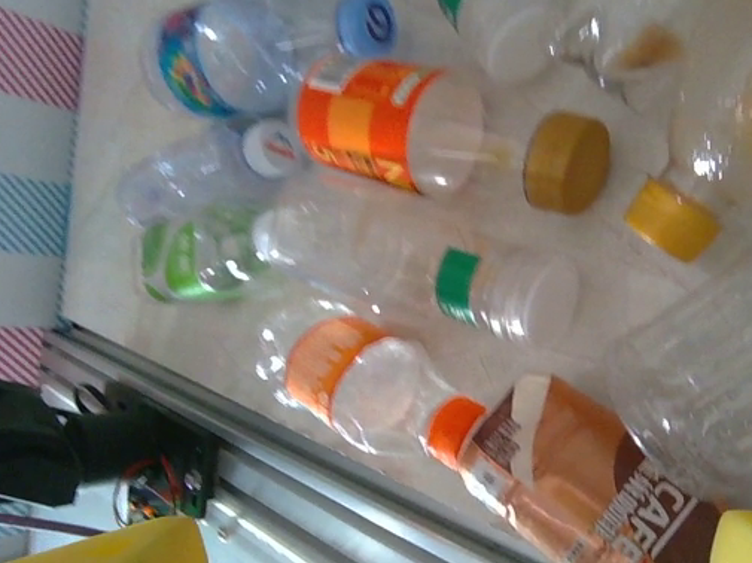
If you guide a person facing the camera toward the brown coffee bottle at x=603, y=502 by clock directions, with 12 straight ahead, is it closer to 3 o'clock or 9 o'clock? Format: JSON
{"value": "9 o'clock"}
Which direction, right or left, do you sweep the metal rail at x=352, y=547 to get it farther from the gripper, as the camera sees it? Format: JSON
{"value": "left"}
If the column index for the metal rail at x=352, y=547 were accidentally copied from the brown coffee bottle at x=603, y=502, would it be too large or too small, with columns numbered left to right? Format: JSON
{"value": "too large"}
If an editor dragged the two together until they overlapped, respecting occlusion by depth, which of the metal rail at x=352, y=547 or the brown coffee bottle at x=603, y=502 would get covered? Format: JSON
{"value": "the metal rail"}
